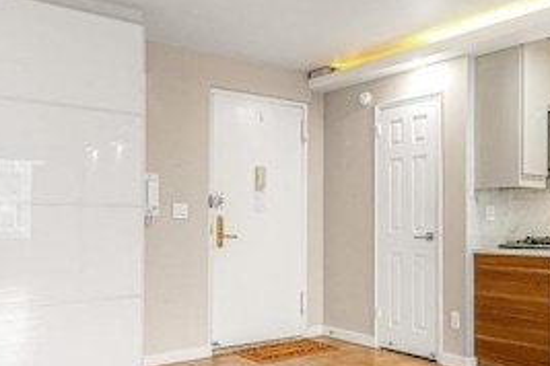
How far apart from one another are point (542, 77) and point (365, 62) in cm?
145

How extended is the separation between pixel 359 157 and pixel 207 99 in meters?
1.44

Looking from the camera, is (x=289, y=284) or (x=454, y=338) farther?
(x=289, y=284)

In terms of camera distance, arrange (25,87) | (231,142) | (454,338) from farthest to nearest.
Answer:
(231,142)
(454,338)
(25,87)

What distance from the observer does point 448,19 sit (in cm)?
411

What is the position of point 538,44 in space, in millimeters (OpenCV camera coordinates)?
(1954, -1015, 4128)

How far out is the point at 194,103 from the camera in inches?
191

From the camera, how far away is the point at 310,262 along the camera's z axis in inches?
215

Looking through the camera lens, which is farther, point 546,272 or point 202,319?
point 202,319

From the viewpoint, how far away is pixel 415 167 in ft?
15.4

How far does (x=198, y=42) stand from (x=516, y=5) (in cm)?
238

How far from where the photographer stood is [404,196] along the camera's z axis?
4759 millimetres

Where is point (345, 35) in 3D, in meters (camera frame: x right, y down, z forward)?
(0.56, -1.12, 4.48)

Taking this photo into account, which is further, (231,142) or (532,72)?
(231,142)

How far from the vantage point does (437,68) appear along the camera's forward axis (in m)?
4.58

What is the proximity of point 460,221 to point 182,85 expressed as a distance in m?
2.47

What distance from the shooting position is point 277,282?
5230 mm

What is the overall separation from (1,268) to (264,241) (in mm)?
2275

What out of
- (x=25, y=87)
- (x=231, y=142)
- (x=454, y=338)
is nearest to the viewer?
(x=25, y=87)

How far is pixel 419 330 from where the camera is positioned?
4568 mm

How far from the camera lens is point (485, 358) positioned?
13.4ft

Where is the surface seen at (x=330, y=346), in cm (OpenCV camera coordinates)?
(51, 147, 500)

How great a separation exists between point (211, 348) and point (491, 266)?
2.38 meters
